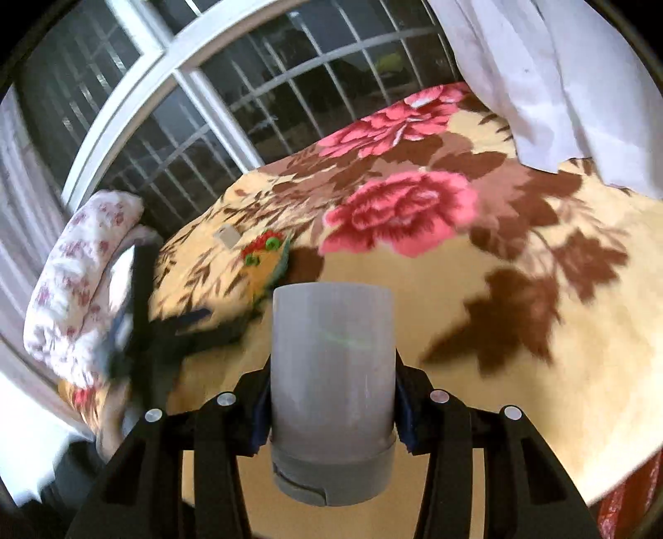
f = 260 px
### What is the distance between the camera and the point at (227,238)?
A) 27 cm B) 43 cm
B

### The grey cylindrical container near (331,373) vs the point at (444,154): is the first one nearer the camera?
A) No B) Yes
B

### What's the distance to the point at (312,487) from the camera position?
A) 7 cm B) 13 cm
A

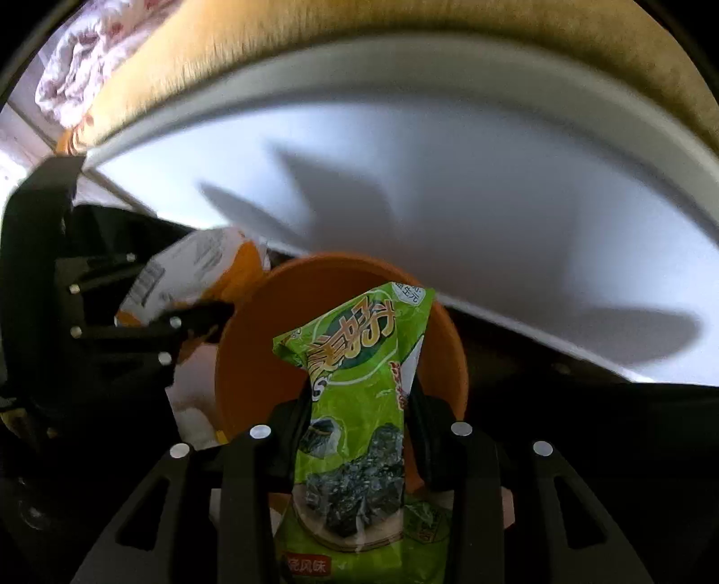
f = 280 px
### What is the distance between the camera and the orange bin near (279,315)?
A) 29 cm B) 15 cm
A

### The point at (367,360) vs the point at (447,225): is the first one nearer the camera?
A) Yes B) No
A

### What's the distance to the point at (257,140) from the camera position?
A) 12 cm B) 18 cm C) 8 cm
B

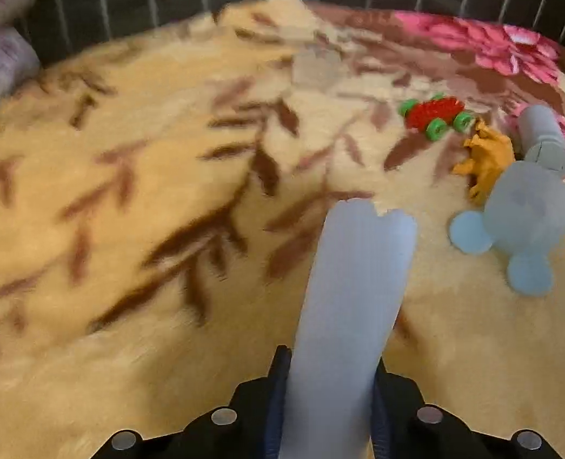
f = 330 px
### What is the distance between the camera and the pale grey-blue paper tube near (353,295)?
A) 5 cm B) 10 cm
B

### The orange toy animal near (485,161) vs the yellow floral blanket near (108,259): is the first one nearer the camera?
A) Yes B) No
B

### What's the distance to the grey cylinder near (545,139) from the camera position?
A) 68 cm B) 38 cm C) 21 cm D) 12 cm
C

